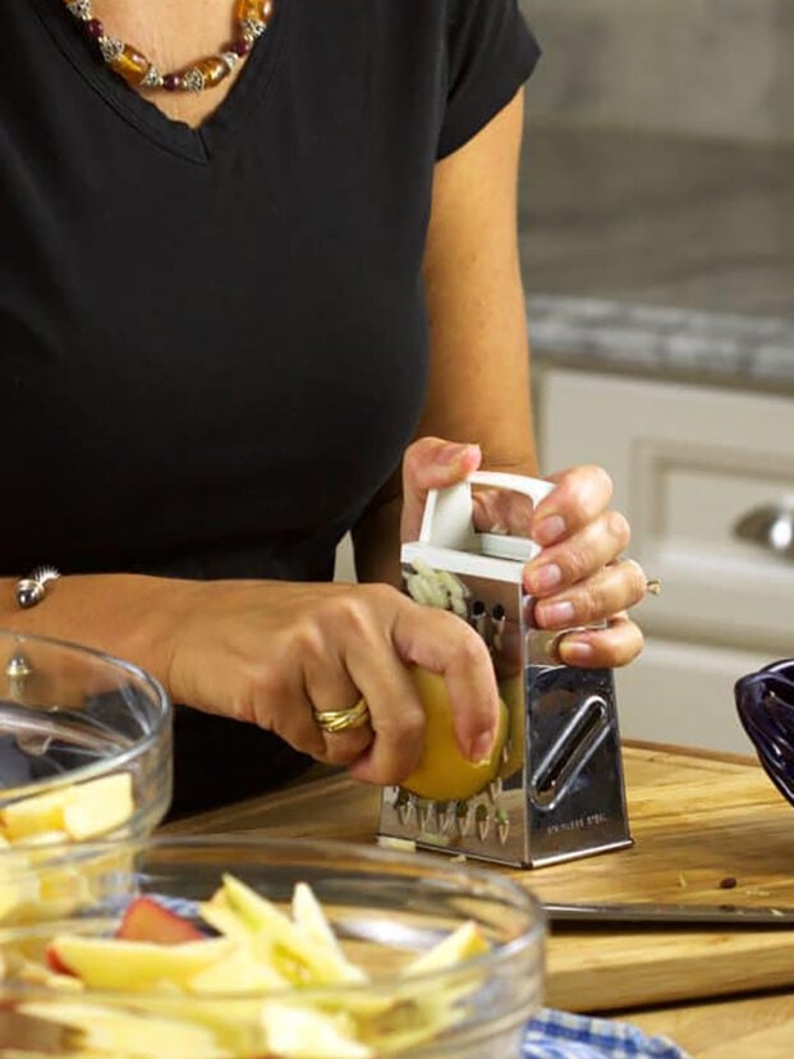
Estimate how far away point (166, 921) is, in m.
1.37
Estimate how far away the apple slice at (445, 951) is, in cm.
137.3
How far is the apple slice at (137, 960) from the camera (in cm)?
133.5
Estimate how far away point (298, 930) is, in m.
1.36
